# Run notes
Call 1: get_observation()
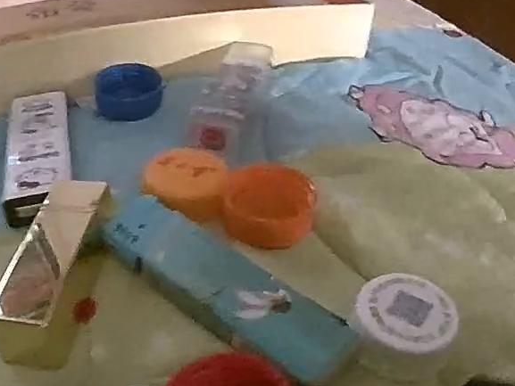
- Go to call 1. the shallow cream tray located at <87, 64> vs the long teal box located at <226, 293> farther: shallow cream tray
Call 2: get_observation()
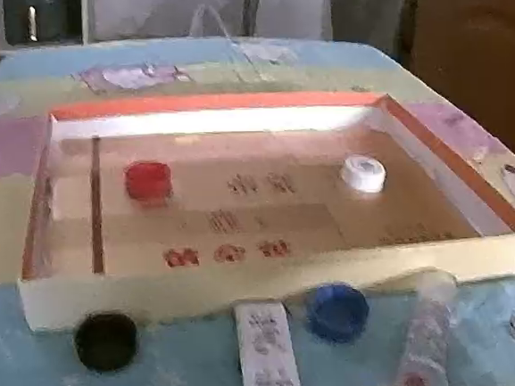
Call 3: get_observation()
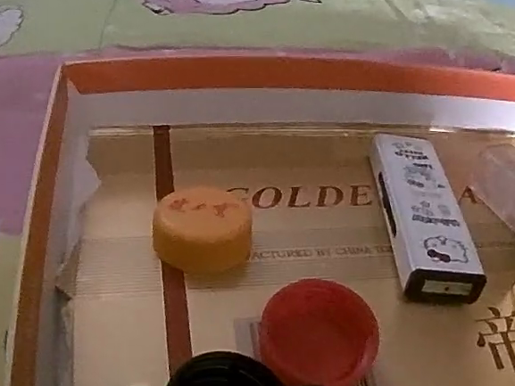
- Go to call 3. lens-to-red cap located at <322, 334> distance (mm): 135
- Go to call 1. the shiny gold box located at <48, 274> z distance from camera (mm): 139
